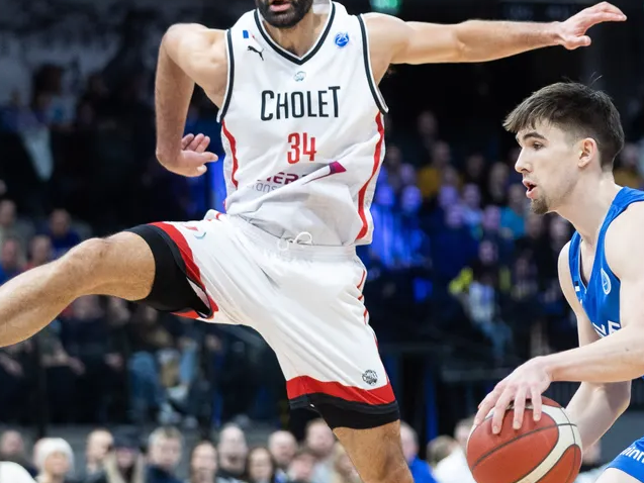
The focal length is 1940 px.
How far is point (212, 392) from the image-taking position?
50.3 feet

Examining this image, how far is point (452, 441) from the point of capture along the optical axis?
15.0 m

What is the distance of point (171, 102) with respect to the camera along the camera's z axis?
6.29 m

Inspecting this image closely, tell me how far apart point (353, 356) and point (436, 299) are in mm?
11469

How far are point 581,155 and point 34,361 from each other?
9756 mm

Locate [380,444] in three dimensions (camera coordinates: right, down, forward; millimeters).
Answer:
(184, 639, 6095)

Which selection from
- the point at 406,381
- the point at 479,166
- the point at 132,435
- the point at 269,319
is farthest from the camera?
the point at 479,166

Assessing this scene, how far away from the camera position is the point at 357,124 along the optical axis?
6.12 metres

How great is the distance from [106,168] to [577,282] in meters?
14.2

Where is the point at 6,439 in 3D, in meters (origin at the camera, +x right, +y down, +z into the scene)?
(-2.10, 1.32, 13.03)

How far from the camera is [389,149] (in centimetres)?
2199

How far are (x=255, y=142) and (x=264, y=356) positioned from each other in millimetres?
9537

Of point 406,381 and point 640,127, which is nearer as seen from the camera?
point 406,381

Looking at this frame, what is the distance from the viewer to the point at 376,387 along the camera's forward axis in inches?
240

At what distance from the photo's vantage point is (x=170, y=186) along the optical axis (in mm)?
19144

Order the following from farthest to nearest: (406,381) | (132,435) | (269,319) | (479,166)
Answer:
(479,166), (406,381), (132,435), (269,319)

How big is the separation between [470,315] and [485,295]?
0.37 metres

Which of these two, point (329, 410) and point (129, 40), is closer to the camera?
point (329, 410)

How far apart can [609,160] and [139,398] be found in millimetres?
10010

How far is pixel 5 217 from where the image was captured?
16197mm

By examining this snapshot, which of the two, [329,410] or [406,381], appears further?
[406,381]

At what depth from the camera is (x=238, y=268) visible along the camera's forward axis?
19.6 ft

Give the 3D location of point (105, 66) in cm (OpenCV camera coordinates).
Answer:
(-243, -197, 2223)
